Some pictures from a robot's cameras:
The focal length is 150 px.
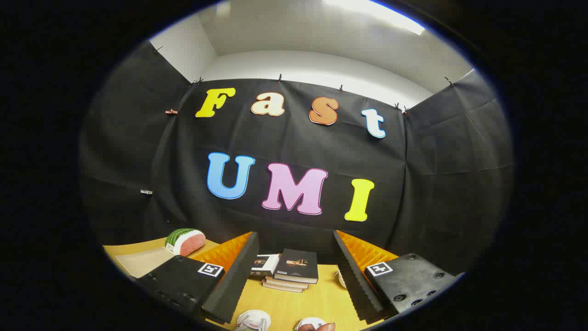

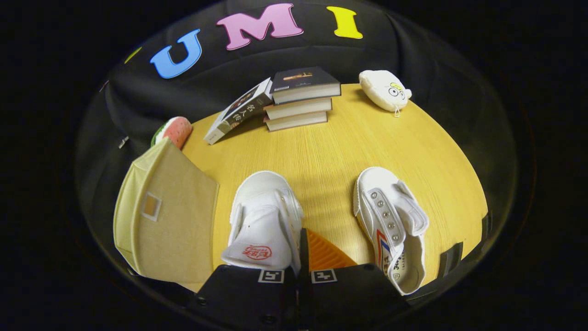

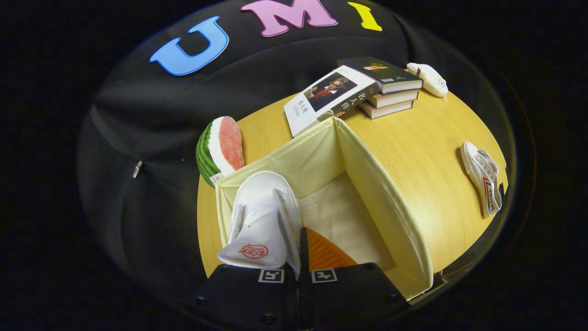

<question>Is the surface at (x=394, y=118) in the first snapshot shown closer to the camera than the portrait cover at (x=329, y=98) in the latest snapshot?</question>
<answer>No.</answer>
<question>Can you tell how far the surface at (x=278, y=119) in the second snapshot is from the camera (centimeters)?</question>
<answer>36.7 cm.</answer>
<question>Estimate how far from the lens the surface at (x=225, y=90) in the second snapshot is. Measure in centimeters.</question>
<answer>55.7 cm.</answer>
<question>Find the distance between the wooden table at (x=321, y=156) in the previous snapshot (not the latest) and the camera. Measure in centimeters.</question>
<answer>31.1 cm.</answer>
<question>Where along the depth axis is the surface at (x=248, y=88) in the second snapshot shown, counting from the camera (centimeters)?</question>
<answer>57.8 cm.</answer>
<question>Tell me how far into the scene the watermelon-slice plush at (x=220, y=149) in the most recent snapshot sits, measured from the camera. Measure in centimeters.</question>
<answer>35.0 cm.</answer>
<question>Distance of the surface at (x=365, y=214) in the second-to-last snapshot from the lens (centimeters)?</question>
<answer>17.8 cm.</answer>
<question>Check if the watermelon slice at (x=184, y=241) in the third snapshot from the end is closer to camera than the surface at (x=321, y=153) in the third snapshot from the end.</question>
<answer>Yes.</answer>
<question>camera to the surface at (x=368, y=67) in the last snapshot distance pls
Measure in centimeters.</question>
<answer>31.0 cm.</answer>
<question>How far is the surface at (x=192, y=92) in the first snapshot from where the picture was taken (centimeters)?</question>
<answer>94.4 cm.</answer>
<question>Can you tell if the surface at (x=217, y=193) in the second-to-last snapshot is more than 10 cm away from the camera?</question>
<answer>Yes.</answer>
